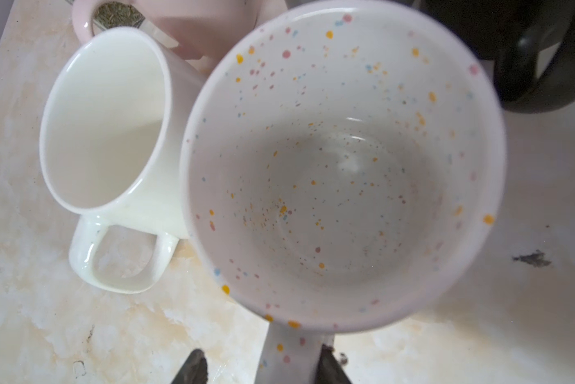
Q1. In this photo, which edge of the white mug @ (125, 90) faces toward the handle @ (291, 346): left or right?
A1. Right

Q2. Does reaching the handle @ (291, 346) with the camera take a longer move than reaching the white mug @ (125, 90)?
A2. No

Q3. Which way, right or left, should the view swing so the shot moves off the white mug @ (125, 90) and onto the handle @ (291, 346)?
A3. Right

